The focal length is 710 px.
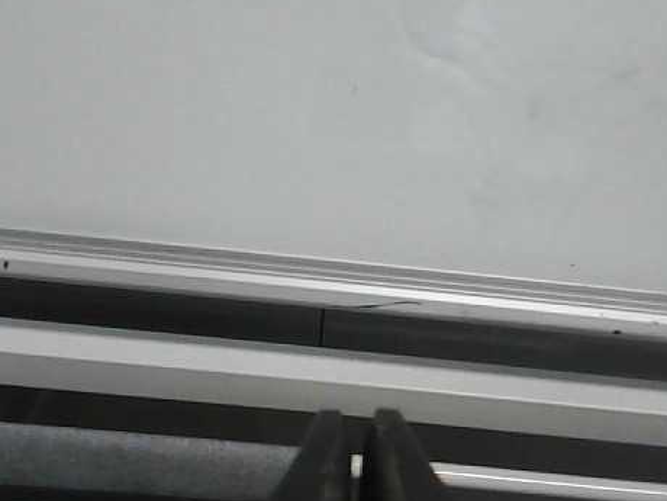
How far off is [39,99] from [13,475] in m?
0.180

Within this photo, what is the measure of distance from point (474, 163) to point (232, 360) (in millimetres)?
121

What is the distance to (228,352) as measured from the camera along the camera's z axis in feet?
0.918

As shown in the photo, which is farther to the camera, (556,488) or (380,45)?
(556,488)

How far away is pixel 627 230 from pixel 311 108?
0.378 ft

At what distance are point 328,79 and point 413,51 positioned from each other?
1.06 inches

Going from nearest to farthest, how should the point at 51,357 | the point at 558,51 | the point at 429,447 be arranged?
the point at 558,51
the point at 51,357
the point at 429,447

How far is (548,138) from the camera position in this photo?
22.5 centimetres

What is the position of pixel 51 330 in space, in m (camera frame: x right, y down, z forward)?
(-0.105, 0.030, 0.273)

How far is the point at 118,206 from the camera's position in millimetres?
249

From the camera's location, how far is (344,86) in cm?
22.0

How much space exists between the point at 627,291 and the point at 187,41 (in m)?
0.173

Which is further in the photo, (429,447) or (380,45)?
(429,447)

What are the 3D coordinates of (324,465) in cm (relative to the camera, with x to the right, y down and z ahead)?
(-0.1, 2.8, 9.2)

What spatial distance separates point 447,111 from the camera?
22.2 centimetres

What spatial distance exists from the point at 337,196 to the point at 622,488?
7.92 inches

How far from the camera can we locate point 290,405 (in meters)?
0.282

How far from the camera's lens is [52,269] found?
0.834 ft

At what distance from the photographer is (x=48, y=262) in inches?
9.96

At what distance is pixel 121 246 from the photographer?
256 mm

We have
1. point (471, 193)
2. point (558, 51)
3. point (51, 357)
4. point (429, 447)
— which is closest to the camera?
point (558, 51)

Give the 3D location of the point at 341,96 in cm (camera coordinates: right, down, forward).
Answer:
(0.3, -4.7, 22.2)

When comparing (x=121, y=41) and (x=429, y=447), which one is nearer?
(x=121, y=41)
